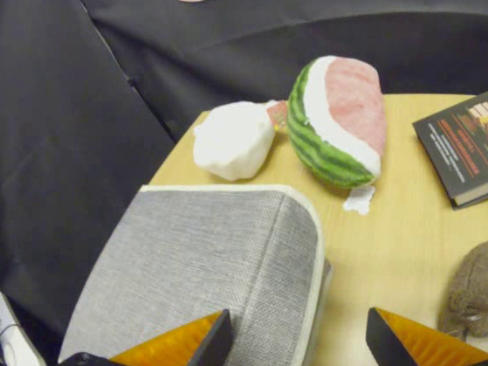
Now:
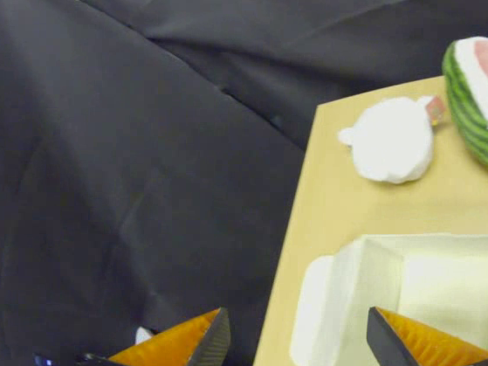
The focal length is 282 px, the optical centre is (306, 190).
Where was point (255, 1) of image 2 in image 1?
[181, 5]
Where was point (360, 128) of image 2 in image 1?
[206, 124]
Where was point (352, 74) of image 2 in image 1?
[240, 88]
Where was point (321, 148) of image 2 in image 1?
[183, 144]
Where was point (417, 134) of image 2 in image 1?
[250, 131]
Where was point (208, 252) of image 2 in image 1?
[71, 231]
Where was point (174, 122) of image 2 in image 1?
[79, 99]
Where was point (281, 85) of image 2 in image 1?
[178, 86]
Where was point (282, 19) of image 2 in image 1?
[196, 25]
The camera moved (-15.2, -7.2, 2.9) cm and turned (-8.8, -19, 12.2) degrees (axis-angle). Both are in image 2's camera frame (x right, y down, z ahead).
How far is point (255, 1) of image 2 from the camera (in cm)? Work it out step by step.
Same point in image 1: (181, 5)
Lens distortion: too large to triangulate
Estimated depth ≈ 50.4 cm
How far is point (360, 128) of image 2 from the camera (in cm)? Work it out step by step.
Same point in image 1: (206, 124)
Lens distortion: too large to triangulate
Estimated depth ≈ 46.7 cm
